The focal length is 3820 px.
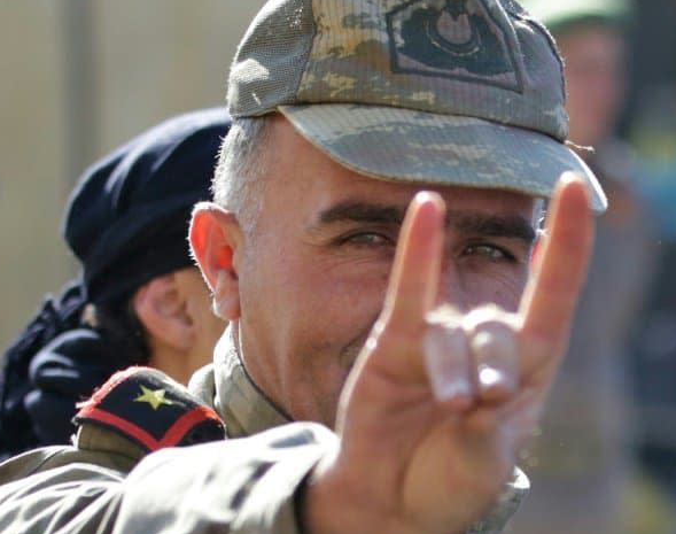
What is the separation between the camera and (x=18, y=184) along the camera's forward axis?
1633cm

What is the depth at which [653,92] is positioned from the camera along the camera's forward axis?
22041 mm

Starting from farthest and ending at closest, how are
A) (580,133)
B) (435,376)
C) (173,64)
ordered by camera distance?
1. (173,64)
2. (580,133)
3. (435,376)

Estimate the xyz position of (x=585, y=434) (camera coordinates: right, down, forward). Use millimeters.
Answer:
(797, 539, 12304)

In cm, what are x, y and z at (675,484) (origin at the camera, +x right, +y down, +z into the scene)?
(178, 115, 2024)

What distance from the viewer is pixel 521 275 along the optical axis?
4.40 meters

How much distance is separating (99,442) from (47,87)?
1225 centimetres

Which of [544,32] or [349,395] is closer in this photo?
[349,395]

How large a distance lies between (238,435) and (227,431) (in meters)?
0.02

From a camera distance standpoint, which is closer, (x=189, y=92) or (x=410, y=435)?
(x=410, y=435)

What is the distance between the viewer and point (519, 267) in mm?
4396

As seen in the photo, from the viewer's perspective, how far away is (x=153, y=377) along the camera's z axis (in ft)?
14.2

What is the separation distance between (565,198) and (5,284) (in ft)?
43.6

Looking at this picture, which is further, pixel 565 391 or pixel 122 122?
pixel 122 122

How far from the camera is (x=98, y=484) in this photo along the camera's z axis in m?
3.91

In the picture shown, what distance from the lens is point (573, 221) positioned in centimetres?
313

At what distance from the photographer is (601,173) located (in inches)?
479

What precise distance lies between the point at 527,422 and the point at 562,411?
29.9ft

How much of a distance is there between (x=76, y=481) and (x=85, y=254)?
212 cm

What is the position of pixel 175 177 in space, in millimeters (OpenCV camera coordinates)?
(-252, -138, 5912)

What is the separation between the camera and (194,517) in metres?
3.38

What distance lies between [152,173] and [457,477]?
9.37 ft

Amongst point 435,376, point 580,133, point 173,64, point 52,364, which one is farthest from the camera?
point 173,64
